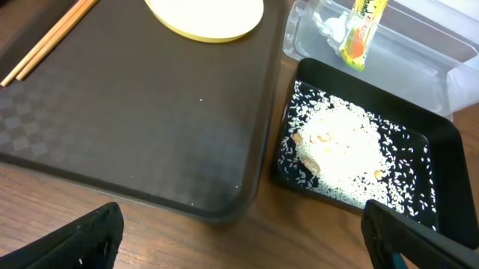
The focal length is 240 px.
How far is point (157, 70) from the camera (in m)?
0.310
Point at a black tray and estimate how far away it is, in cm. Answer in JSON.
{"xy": [135, 116], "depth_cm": 27.8}
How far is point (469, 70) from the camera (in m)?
0.401
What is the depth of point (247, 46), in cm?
36.7
